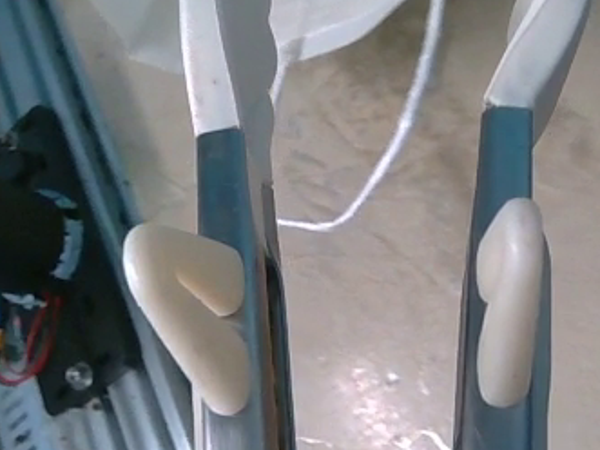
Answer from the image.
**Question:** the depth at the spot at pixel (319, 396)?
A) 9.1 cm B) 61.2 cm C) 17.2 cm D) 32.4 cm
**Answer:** D) 32.4 cm

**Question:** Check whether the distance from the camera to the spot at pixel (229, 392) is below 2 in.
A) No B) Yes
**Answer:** A) No

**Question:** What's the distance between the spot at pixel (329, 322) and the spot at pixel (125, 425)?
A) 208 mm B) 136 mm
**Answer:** B) 136 mm

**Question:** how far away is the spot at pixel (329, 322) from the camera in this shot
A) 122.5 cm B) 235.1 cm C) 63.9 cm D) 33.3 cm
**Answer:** D) 33.3 cm

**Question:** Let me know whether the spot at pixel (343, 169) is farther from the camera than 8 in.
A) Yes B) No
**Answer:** A) Yes

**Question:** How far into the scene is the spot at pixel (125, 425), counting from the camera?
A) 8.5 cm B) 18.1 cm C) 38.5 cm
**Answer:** C) 38.5 cm

